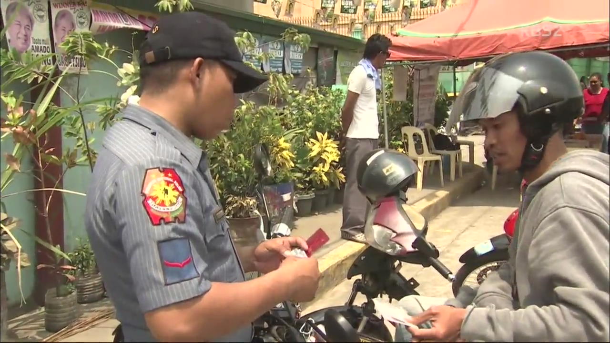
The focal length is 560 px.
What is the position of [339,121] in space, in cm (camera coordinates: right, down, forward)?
(44, -64, 724)

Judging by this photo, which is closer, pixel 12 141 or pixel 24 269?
pixel 12 141

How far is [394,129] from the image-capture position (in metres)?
9.52

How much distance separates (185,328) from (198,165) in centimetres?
45

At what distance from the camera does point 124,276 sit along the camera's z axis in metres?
1.43

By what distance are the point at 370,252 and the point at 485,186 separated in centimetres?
781

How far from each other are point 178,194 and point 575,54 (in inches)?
299

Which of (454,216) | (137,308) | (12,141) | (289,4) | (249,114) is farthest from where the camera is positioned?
(289,4)

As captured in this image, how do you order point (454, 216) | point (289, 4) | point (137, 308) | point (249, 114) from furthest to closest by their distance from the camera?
point (289, 4)
point (454, 216)
point (249, 114)
point (137, 308)

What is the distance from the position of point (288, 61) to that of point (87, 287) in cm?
483

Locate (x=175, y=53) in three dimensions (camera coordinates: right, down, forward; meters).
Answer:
(-0.33, -0.30, 1.45)

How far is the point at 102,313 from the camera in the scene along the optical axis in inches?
121

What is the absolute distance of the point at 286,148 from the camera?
5.67 m

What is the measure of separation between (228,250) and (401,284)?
112 centimetres

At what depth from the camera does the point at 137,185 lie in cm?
132

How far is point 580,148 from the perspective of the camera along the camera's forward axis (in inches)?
73.0

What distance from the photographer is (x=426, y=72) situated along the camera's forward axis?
9.74 meters

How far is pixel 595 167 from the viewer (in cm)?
158

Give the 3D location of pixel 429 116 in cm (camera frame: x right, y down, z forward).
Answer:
(215, -95, 976)

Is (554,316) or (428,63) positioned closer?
(554,316)

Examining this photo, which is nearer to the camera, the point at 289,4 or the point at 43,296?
the point at 43,296

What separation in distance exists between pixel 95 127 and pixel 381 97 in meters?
5.47

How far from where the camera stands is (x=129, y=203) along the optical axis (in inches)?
51.4
